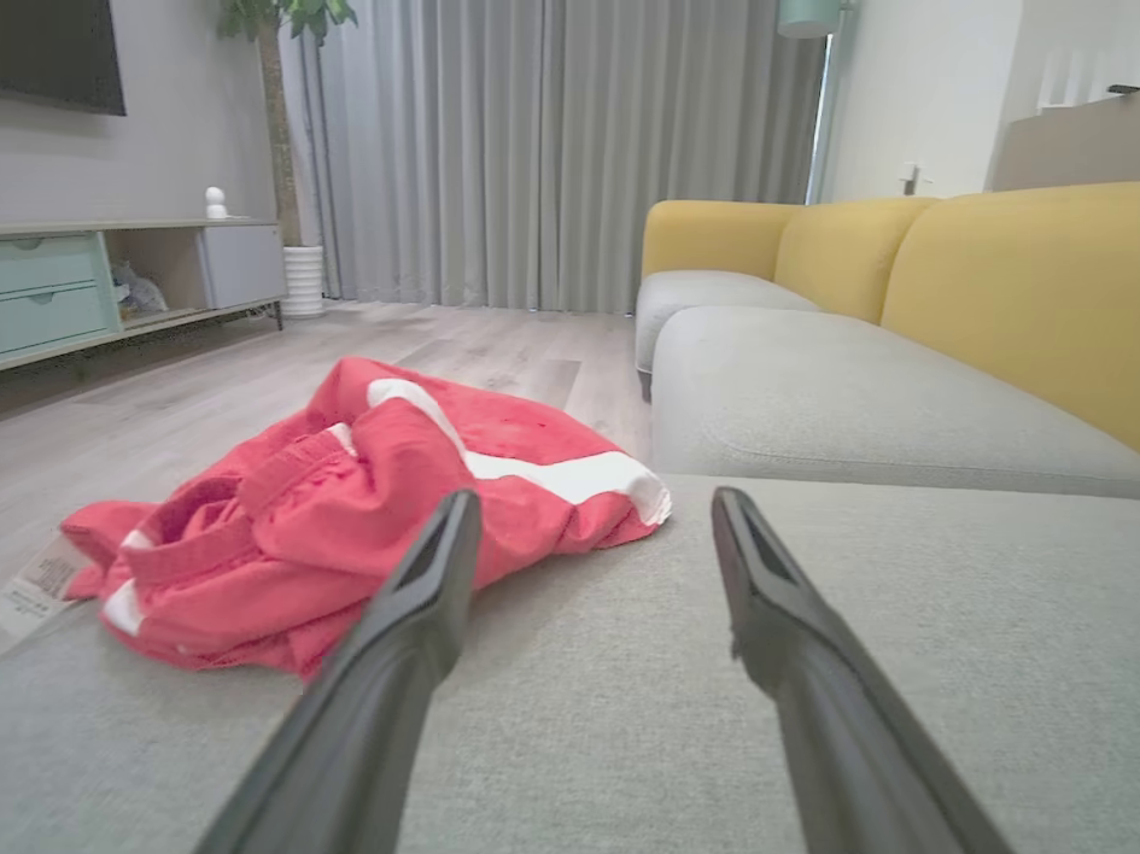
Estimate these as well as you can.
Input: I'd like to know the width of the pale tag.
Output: 29 millimetres.
